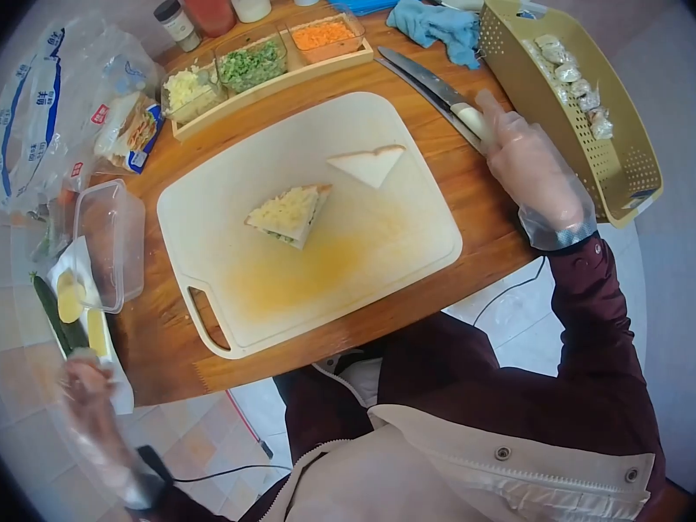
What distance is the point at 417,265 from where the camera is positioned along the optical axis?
0.285m

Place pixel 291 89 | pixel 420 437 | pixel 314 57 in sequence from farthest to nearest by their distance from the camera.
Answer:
pixel 291 89 → pixel 314 57 → pixel 420 437

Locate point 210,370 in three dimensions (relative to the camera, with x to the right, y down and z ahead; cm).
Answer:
(-18.0, 14.3, 29.5)

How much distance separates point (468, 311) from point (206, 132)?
0.869 metres

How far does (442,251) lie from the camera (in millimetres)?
285

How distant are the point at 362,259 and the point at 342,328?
7.9 centimetres

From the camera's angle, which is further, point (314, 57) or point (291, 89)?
point (291, 89)

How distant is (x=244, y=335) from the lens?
0.959 feet

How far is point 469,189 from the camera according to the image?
287mm

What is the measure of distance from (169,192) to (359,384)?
370mm

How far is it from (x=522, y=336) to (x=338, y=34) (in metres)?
1.282

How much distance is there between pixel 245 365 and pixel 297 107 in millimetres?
330

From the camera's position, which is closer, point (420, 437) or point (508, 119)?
point (420, 437)

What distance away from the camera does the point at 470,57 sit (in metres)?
0.274

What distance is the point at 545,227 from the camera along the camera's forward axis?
211mm

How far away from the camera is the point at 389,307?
0.957 feet

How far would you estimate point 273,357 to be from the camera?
11.62 inches

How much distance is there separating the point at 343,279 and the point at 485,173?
21.7 centimetres

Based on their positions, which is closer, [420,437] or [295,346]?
[420,437]

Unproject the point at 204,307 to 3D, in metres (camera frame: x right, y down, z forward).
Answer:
(-0.178, 0.057, 0.294)

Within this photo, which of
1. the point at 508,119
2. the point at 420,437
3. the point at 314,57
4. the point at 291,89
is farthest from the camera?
the point at 291,89

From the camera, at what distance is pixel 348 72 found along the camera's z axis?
0.958 ft

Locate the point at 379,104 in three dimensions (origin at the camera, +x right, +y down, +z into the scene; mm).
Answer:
(37, -189, 282)
